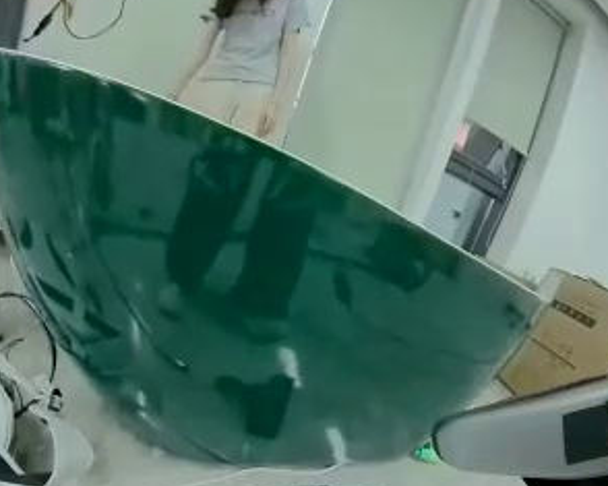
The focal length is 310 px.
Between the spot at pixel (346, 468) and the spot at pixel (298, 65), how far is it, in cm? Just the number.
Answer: 143.1
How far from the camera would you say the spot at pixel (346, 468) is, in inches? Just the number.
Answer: 22.9
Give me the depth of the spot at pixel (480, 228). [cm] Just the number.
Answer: 230.2
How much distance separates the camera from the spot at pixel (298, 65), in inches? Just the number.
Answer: 50.4
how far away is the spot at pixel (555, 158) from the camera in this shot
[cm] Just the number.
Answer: 191.0
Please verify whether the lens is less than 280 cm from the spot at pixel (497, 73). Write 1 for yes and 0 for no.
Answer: 1
